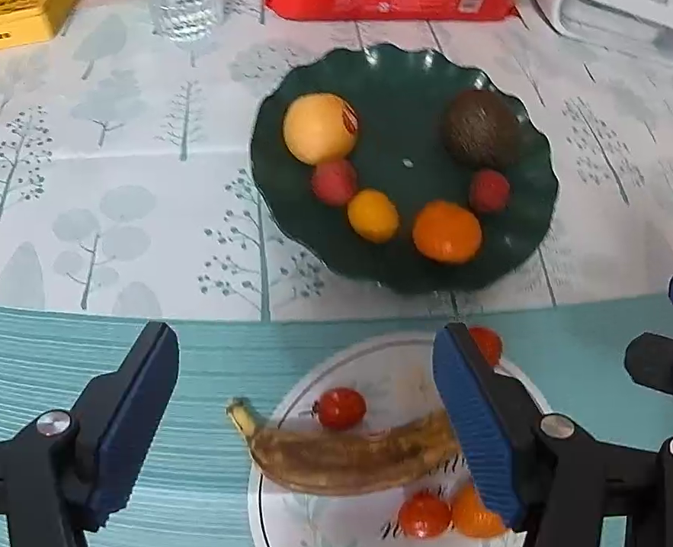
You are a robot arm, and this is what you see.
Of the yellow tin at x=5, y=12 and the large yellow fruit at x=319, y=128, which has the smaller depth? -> Going with the large yellow fruit.
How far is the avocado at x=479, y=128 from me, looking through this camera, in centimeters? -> Close to 32.3 centimeters.
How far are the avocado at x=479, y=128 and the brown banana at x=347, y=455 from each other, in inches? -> It comes to 9.4 inches.
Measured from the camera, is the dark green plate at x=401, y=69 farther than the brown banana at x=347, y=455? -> Yes
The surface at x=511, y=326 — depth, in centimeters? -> Looks like 31.5 centimeters.
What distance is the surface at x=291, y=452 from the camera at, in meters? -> About 0.242 meters.
